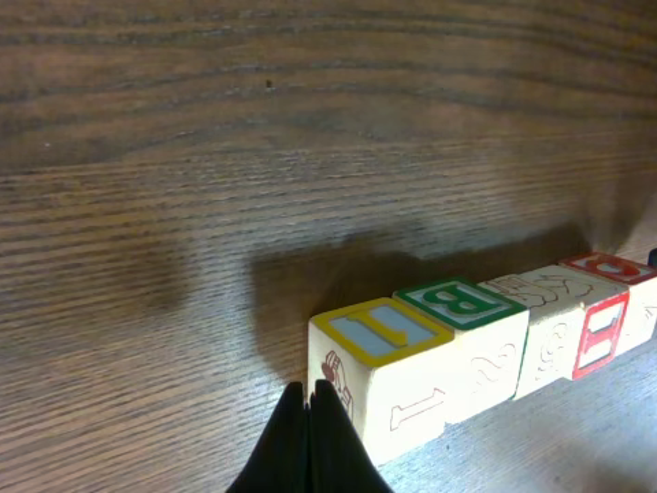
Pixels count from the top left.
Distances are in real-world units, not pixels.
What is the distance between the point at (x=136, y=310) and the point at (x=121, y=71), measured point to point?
Roughly 51 mm in a straight line.
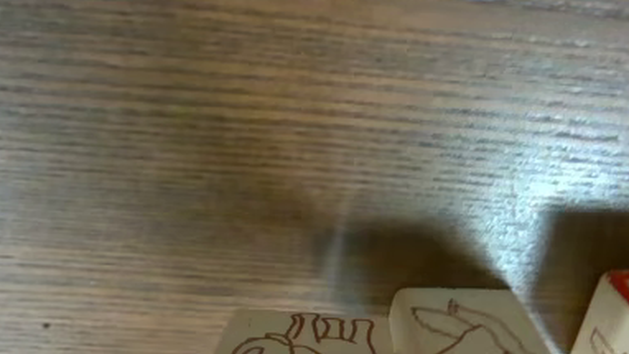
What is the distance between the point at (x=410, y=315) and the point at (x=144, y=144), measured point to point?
Roughly 67 mm in a straight line.
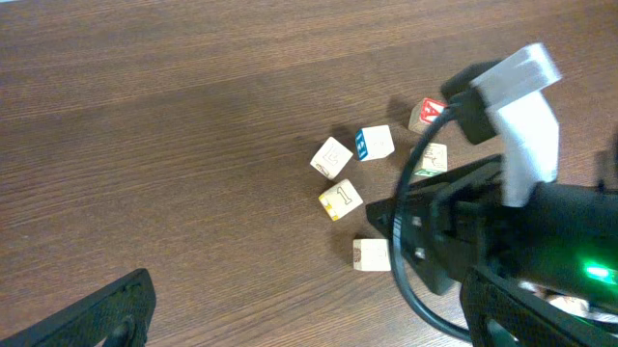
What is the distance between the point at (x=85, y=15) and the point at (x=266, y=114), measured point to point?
Roughly 239 mm in a straight line.
